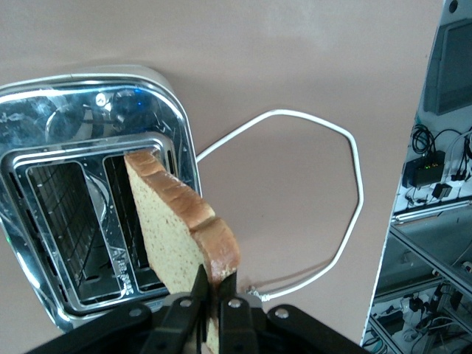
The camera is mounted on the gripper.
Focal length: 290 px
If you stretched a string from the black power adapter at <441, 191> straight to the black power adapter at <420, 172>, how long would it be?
26.8 centimetres
